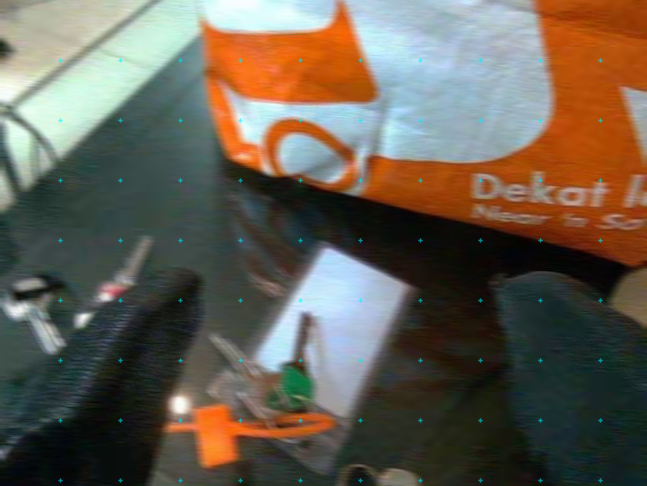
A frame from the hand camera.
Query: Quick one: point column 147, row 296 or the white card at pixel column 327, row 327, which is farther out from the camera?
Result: white card at pixel column 327, row 327
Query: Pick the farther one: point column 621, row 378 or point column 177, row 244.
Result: point column 177, row 244
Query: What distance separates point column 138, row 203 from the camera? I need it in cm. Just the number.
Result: 27.3
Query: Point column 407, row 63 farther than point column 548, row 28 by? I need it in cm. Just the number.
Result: 2.9
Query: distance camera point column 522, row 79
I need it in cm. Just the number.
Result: 17.4
